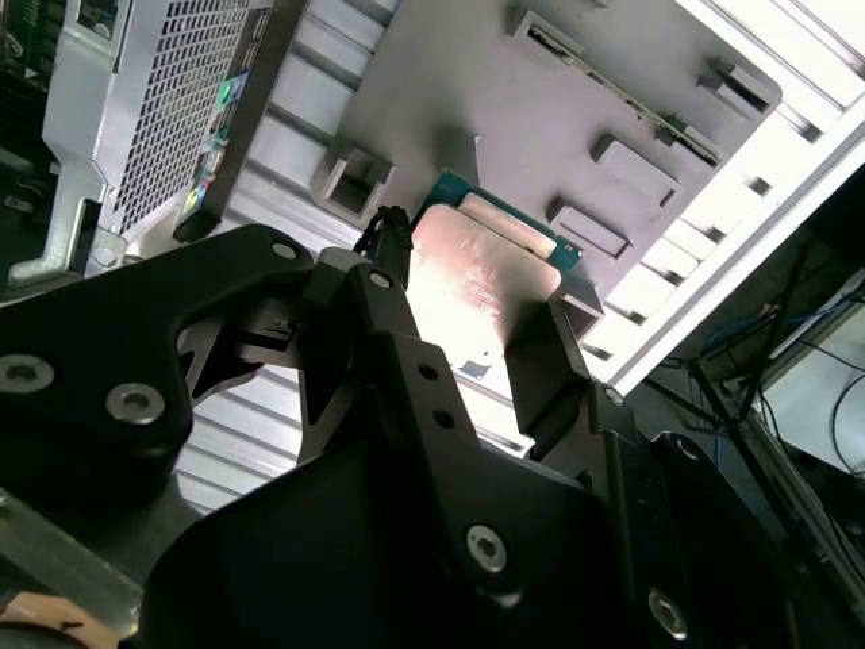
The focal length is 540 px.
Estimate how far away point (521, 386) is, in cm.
15.0
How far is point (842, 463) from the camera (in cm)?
146.6
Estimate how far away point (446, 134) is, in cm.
32.9
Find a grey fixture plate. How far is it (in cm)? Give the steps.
Position in the image: (449, 70)
Edges: (384, 40), (710, 179)
Size in pixels = √((710 - 384)² + (179 - 40)²) = 354 px
Actual size ≈ 21.8 cm
Depth = focal length × actual size / size in pixels = 540 × 21.8 / 354 = 33.3 cm
